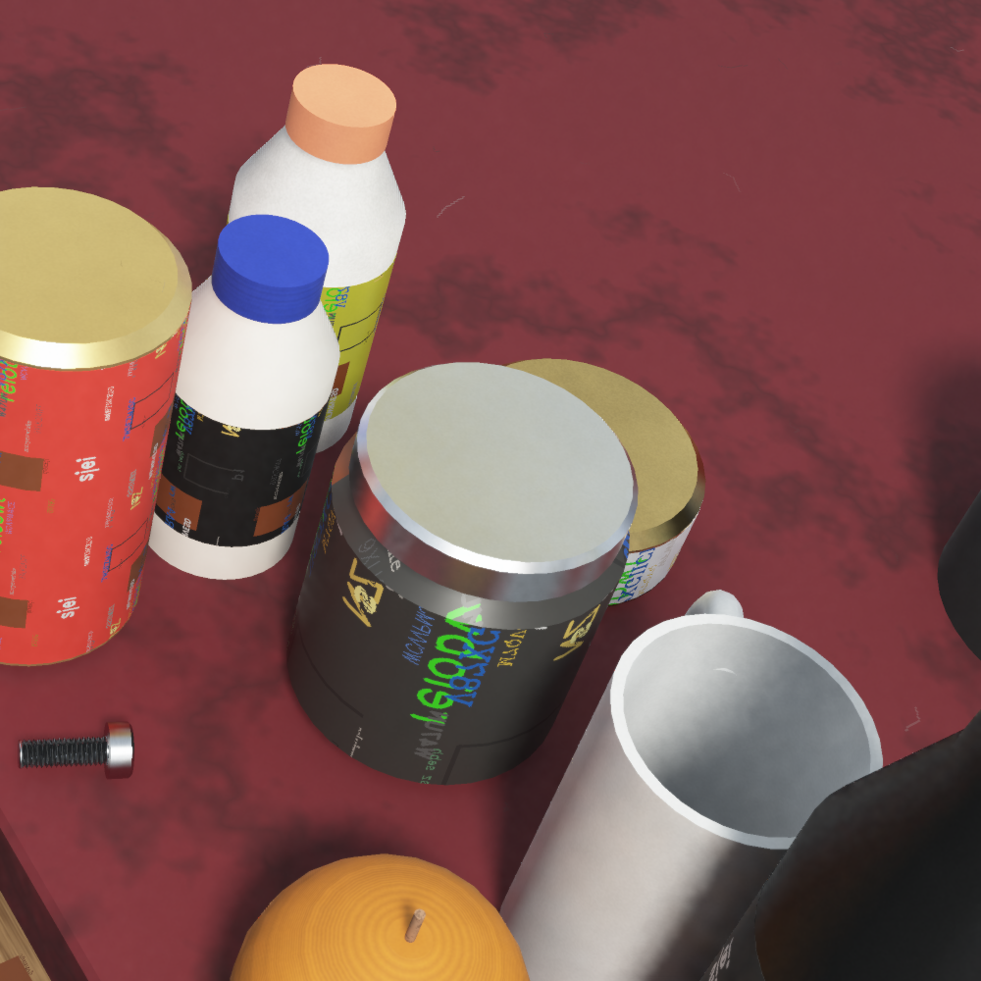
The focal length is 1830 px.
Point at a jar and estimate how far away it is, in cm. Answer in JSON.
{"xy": [459, 571], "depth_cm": 45.2}
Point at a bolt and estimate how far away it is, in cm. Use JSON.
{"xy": [84, 751], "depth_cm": 48.3}
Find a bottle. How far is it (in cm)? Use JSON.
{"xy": [247, 402], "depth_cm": 49.6}
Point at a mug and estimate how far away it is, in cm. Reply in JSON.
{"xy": [722, 756], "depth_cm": 47.5}
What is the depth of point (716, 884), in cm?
40.9
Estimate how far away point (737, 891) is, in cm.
41.1
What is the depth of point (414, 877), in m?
0.42
